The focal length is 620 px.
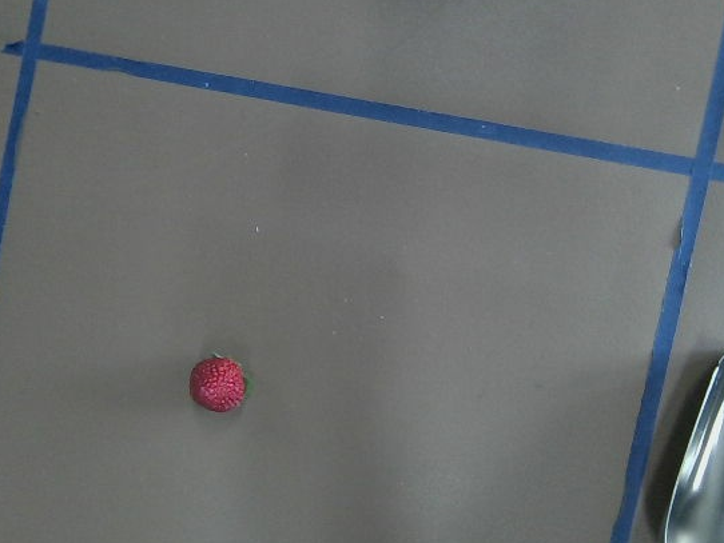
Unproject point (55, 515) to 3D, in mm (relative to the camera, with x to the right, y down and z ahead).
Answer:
(-188, 150, 373)

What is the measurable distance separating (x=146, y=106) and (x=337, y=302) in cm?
16.4

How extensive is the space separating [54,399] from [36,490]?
5.7 centimetres

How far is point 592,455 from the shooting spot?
35.0cm

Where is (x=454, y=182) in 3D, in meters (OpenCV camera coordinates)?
(0.053, -0.051, 0.355)

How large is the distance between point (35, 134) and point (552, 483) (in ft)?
1.211

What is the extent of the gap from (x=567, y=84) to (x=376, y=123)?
0.359 feet

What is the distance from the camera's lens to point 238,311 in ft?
1.197

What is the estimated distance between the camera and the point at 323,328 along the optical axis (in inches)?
14.21

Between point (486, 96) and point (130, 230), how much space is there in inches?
8.79

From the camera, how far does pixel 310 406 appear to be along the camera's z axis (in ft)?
1.187

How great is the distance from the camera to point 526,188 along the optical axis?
13.86 inches

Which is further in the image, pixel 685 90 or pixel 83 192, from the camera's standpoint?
pixel 83 192

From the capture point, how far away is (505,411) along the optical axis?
35.3cm

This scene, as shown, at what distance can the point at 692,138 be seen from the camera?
345mm

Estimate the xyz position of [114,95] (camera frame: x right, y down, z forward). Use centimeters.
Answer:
(-14.8, -10.6, 37.0)

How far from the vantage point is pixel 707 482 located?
0.335 meters

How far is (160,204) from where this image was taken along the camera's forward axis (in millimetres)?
368

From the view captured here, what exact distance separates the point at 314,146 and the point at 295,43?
0.061 meters
